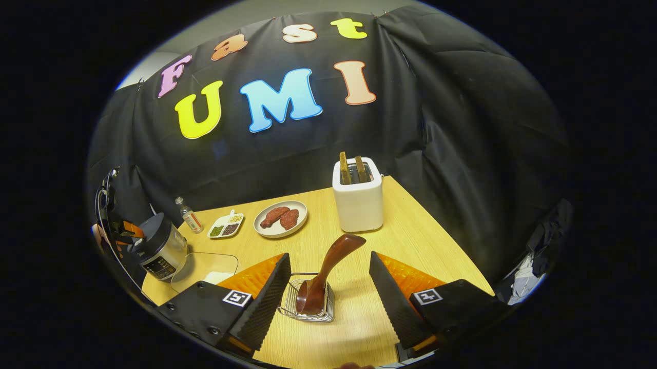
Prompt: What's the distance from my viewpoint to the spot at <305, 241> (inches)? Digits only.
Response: 17.7

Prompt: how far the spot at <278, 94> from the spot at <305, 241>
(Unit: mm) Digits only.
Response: 745

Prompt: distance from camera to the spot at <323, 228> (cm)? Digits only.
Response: 48.8

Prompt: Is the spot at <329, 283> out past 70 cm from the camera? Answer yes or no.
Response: No.

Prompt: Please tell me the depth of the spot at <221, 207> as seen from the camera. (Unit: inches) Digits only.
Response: 31.2

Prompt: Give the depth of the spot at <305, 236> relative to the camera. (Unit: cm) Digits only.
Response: 47.2

